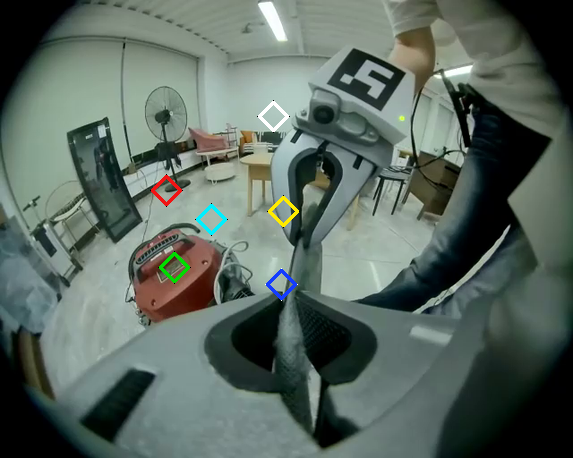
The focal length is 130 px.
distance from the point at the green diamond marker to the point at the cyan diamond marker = 97.7 centimeters.
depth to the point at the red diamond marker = 158.1 centimeters.
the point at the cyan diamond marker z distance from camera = 108.4 centimeters.
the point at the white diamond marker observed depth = 296.5 centimeters.
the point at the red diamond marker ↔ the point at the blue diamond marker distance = 214.9 centimeters.
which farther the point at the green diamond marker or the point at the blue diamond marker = The point at the blue diamond marker.
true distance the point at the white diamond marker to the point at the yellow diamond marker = 400.5 centimeters.
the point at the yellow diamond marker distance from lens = 12.6 centimeters.
